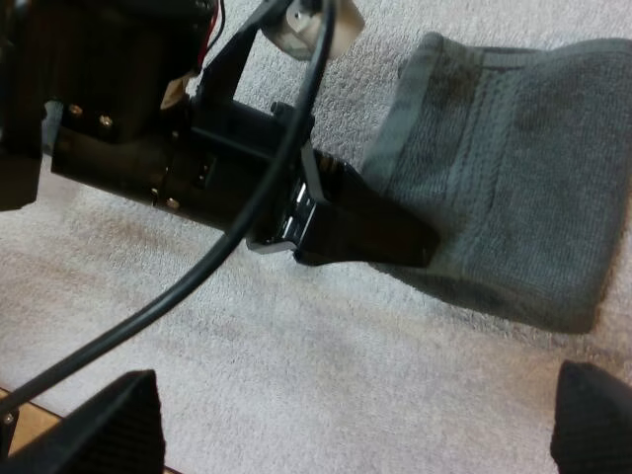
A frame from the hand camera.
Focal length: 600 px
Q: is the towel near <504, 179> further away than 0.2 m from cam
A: Yes
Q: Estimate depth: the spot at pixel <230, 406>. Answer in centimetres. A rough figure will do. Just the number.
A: 41
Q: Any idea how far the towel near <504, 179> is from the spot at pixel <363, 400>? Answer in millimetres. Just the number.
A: 157
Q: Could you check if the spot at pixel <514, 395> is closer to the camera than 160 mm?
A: No
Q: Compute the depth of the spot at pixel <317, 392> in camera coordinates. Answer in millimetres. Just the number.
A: 385
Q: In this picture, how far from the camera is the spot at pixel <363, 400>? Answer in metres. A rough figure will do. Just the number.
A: 0.37
